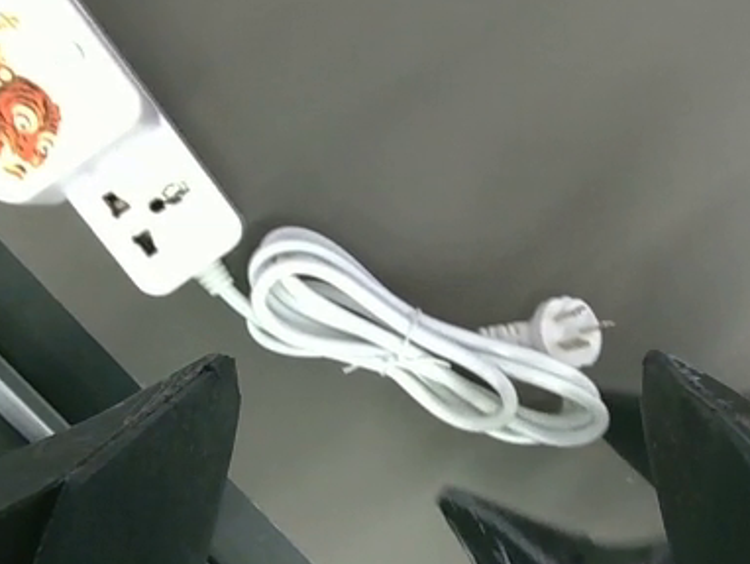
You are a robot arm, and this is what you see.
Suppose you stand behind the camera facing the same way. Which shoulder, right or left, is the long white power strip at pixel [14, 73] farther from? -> right
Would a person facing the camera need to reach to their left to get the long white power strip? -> no
